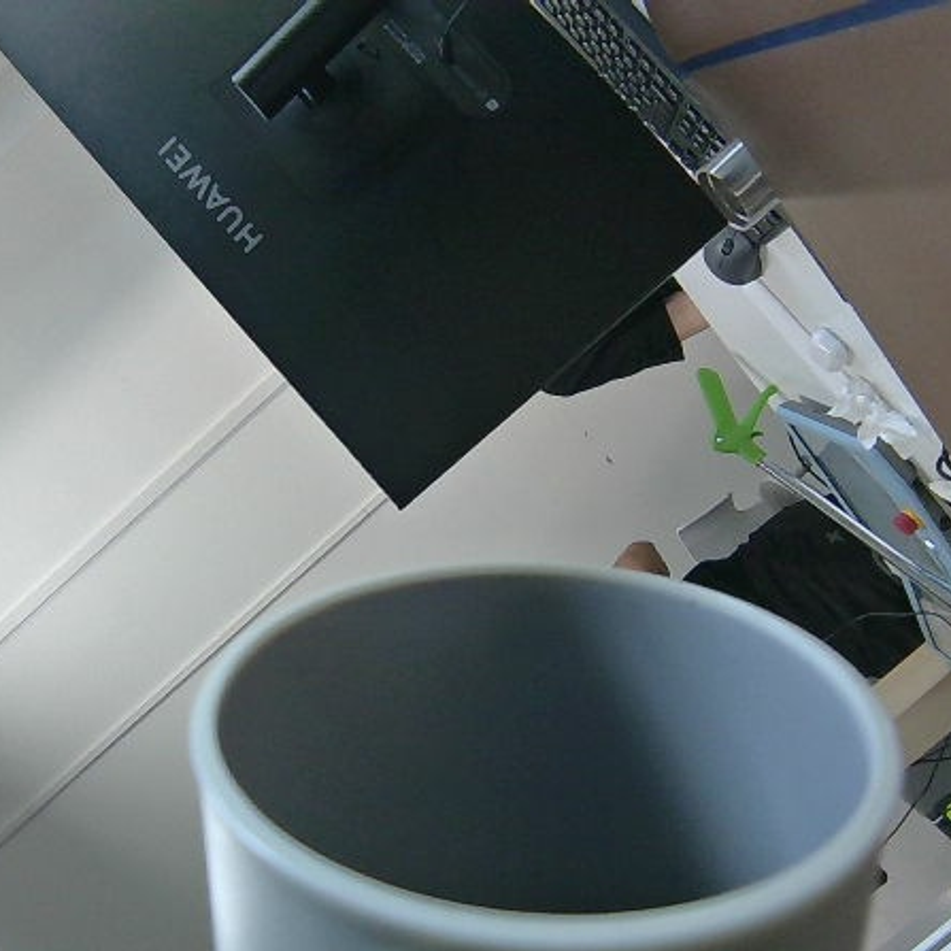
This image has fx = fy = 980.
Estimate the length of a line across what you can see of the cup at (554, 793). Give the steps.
Actual span ≈ 7.4 cm
Edges: (201, 793), (898, 793)
Span in pixels = 898 - 201 = 697 px
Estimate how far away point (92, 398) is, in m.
2.60
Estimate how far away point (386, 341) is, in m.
0.71
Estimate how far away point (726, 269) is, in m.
1.10
